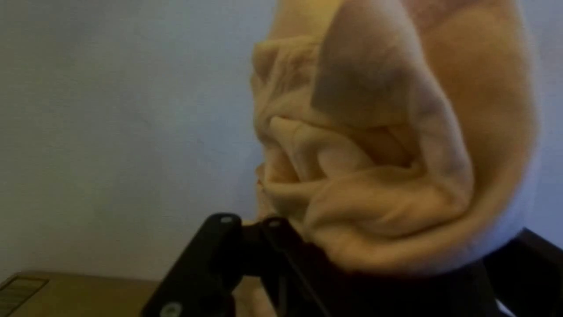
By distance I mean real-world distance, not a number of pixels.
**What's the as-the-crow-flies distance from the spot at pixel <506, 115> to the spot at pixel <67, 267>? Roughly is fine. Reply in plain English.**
Taking depth into account, the spot at pixel <506, 115> and the spot at pixel <67, 267> are 16in apart.

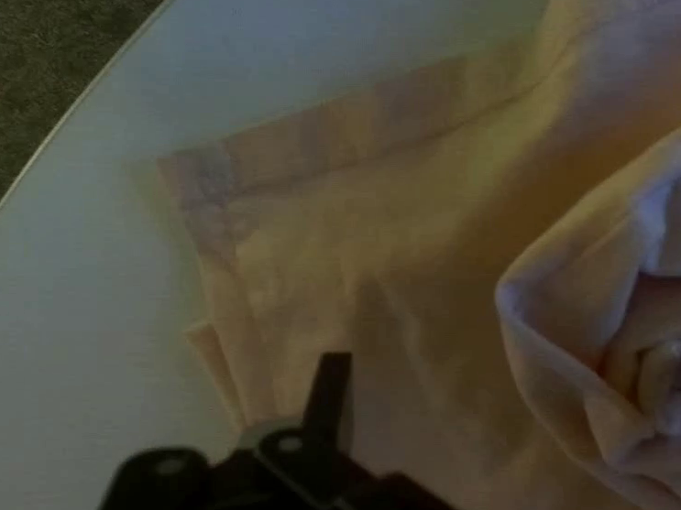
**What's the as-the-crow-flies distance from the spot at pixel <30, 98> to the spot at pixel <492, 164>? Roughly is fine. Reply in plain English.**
Taking depth into account, the spot at pixel <30, 98> and the spot at pixel <492, 164> are 45in apart.

